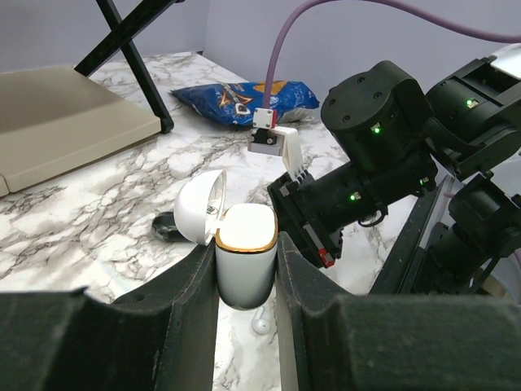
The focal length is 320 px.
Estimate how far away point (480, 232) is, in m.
0.386
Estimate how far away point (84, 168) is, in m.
0.438
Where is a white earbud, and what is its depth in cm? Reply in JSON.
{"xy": [261, 325], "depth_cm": 33.3}
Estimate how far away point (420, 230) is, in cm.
54.1
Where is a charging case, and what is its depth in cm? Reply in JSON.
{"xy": [245, 231], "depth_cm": 11.3}
